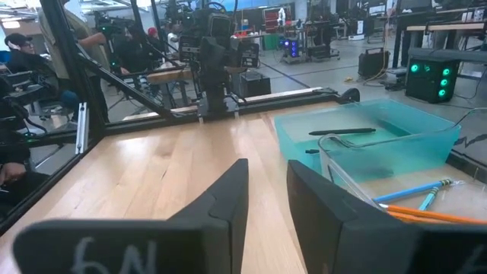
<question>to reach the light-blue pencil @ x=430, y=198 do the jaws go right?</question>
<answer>yep</answer>
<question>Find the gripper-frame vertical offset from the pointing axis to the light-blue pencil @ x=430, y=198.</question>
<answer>down: 13.4 cm</answer>
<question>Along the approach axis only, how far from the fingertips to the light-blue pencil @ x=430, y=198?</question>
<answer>17.9 cm</answer>
